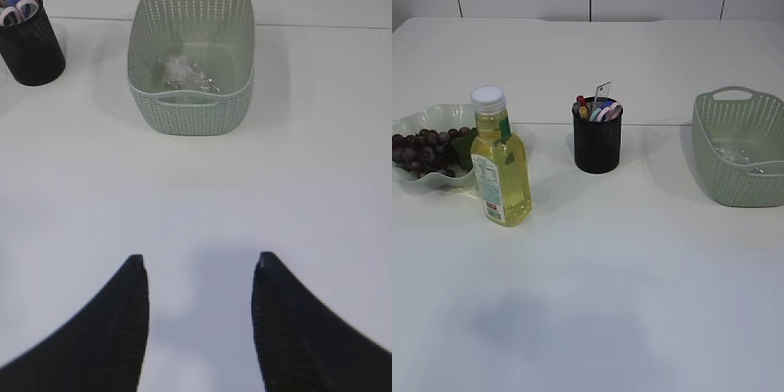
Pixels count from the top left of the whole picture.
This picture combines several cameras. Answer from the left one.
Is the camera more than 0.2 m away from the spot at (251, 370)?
yep

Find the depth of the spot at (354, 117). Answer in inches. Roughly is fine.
21 in

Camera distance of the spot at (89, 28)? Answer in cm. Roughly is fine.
64 cm

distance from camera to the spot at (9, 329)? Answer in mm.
421 mm

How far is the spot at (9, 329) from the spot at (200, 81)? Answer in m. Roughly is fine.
0.38 m

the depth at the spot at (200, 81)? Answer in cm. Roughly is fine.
55 cm

